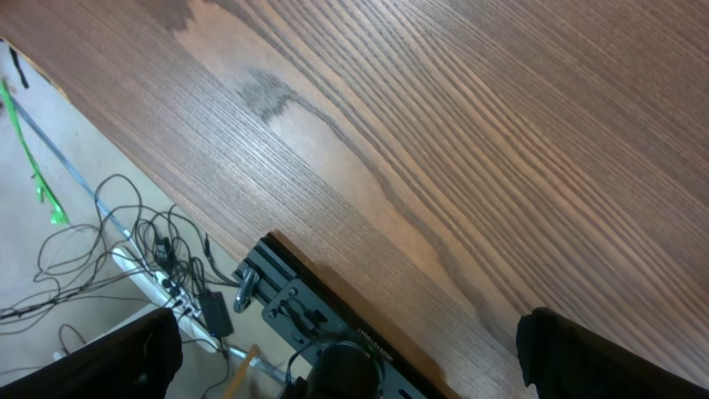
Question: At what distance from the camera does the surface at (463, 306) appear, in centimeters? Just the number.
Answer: 33.1

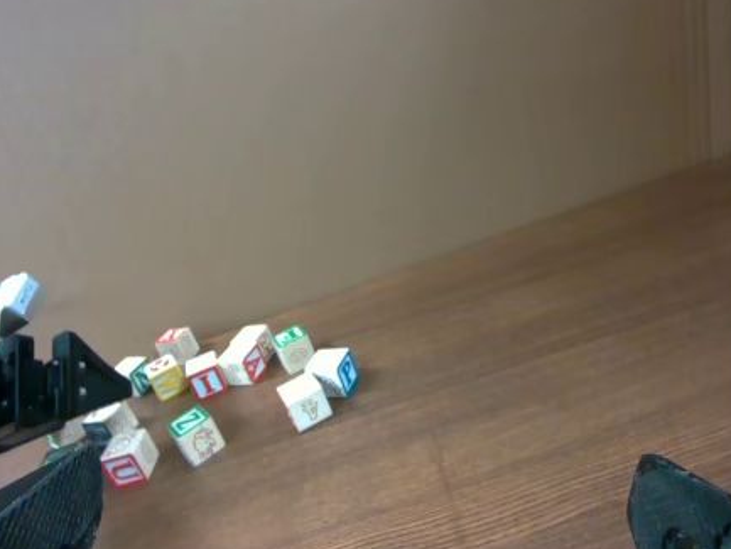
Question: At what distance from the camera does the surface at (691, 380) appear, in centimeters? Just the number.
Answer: 35.7

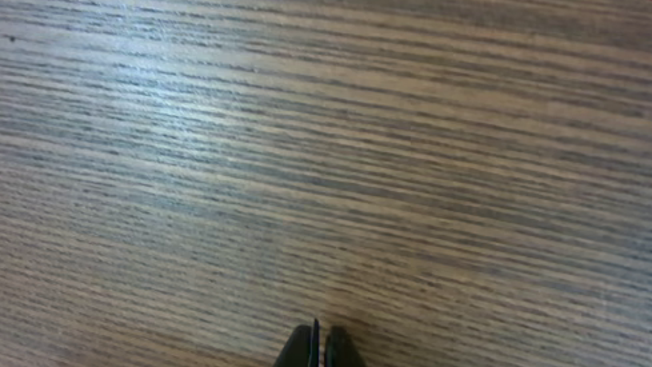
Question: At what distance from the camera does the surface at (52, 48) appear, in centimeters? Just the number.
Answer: 11.3

